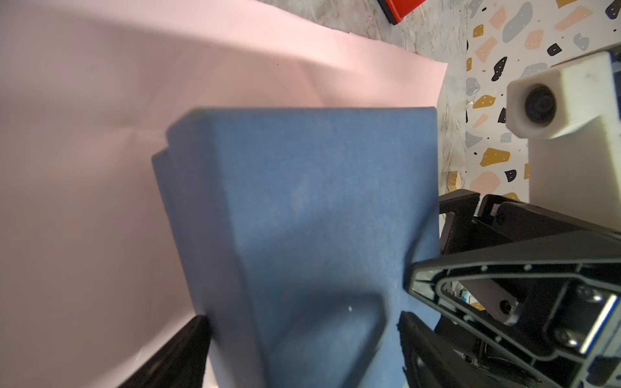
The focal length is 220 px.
Prompt: Estimate the distance between the camera and pixel (358, 270). I need it in centimetres. Use a full sentence.
Response: From the lens, pixel (358, 270) is about 8.7 cm away.

Prompt: Estimate the distance between the camera and pixel (100, 54). I need it in centimetres. Use a full sentence.
Response: From the lens, pixel (100, 54) is about 8.5 cm away.

Prompt: Estimate the distance between the camera and pixel (472, 42). I need it in centimetres. Use a full sentence.
Response: From the lens, pixel (472, 42) is about 50.8 cm away.

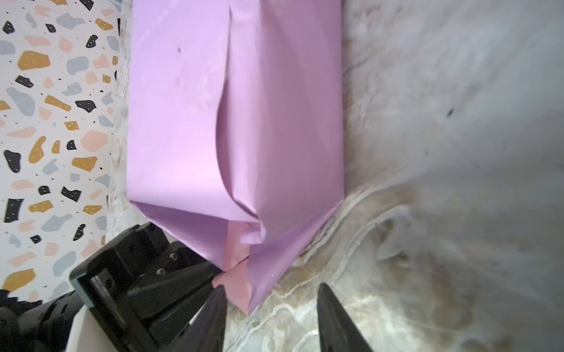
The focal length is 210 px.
Prompt: Estimate the distance between the camera and pixel (155, 176). I need it in centimetres. Use a full sentence.
Response: From the lens, pixel (155, 176) is about 12.1 cm away.

Prompt: Estimate the distance between the camera and pixel (441, 22). I need it in centimetres. Use a full sentence.
Response: From the lens, pixel (441, 22) is about 10.8 cm away.

Prompt: Estimate the distance between the camera and pixel (367, 158). I need it in centimetres. Use a full sentence.
Response: From the lens, pixel (367, 158) is about 12.8 cm away.

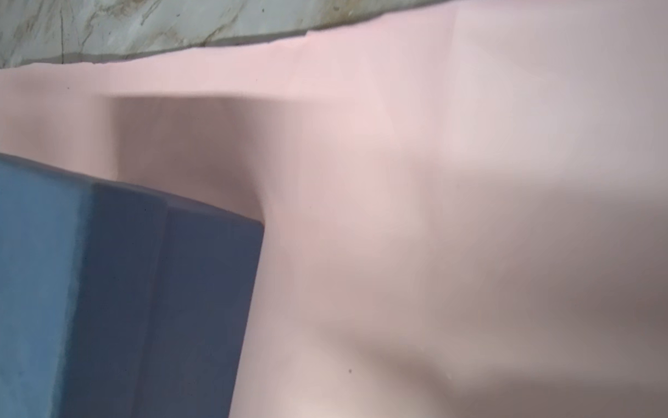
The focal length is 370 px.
Prompt: Estimate the distance between the camera and pixel (478, 301). I need it in centimetres. Use a full sentence.
Response: From the lens, pixel (478, 301) is about 11.2 cm away.

Prompt: Estimate the distance between the camera and pixel (488, 389). I need it in centimetres. Use a full sentence.
Response: From the lens, pixel (488, 389) is about 10.7 cm away.

Prompt: Estimate the distance between the camera and pixel (7, 413). I need it in centimetres. Use a full sentence.
Response: From the lens, pixel (7, 413) is about 10.2 cm away.

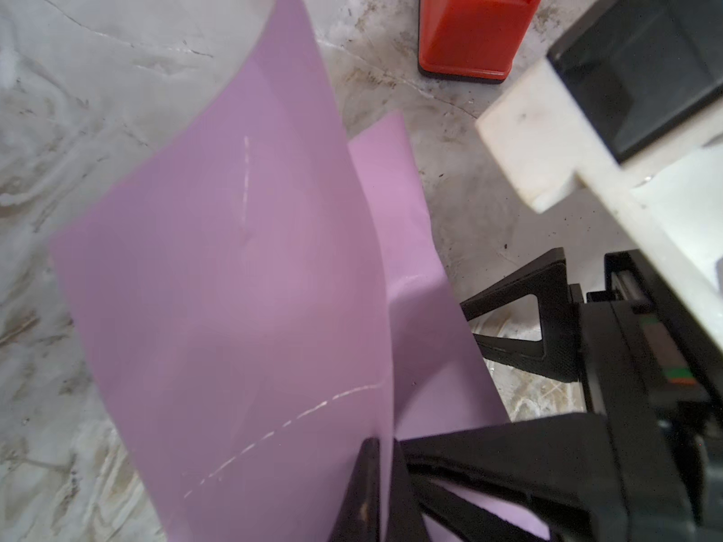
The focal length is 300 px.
Prompt: Estimate the distance between the camera and pixel (553, 316). I need it in centimetres. Use a full sentence.
Response: From the lens, pixel (553, 316) is about 14.4 cm away.

Prompt: Estimate the distance between the camera and pixel (182, 117). I need it in centimetres. Use a full sentence.
Response: From the lens, pixel (182, 117) is about 20.0 cm away.

Prompt: Estimate the distance between the camera and pixel (527, 176). I need it in centimetres. Use a full sentence.
Response: From the lens, pixel (527, 176) is about 8.0 cm away.

